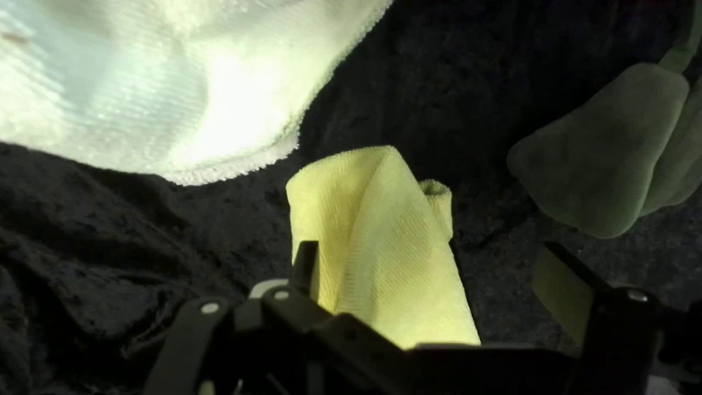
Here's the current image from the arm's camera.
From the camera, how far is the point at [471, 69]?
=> The range from the camera to the point at [471, 69] is 20.8 cm.
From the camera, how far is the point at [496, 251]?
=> The range from the camera to the point at [496, 251] is 24.5 cm.
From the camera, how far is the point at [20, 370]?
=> The range from the camera to the point at [20, 370] is 28.3 cm.
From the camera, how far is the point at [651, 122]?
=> The range from the camera to the point at [651, 122] is 17.7 cm.
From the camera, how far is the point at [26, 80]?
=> The range from the camera to the point at [26, 80] is 9.1 cm.
